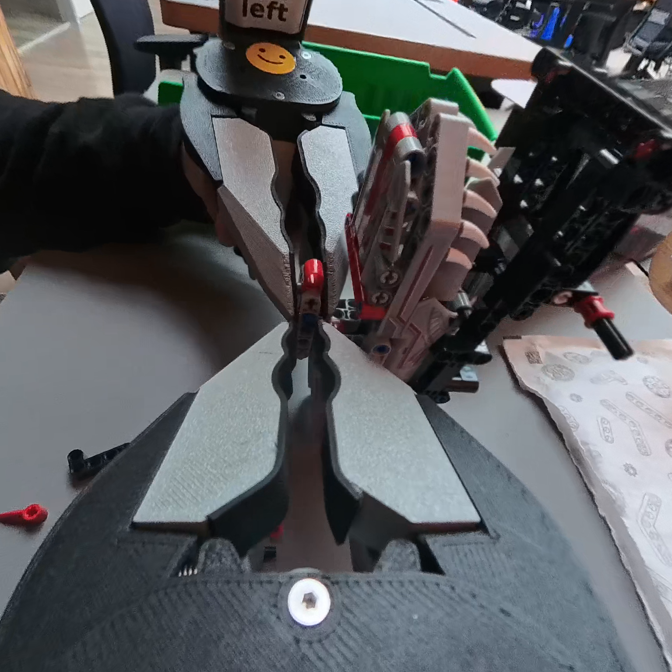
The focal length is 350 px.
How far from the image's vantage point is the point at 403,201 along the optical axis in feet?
0.331

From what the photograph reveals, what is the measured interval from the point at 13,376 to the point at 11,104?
8.25 inches

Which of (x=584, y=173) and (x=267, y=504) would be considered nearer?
(x=267, y=504)

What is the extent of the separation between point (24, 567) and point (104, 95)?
3.106m

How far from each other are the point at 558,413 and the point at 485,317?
0.575ft

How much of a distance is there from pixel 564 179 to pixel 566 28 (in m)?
3.622

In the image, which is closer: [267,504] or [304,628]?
[304,628]

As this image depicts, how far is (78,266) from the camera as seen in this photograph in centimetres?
27.4

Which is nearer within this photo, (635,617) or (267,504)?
(267,504)

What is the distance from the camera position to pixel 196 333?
9.89 inches

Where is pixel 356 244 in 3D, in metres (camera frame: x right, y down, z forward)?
(0.007, -0.034, 0.139)

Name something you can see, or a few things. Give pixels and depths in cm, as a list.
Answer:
- model (423,235): 9.6 cm
- beam (307,321): 14.1 cm
- table (46,371): 20.8 cm
- green bin (387,80): 45.3 cm

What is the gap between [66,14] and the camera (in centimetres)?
332.8

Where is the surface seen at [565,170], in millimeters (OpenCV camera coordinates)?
(67, -48, 114)

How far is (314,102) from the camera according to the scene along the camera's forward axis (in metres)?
0.182

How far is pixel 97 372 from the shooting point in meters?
0.215

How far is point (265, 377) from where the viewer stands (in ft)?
0.327

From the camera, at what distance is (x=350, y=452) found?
77 millimetres
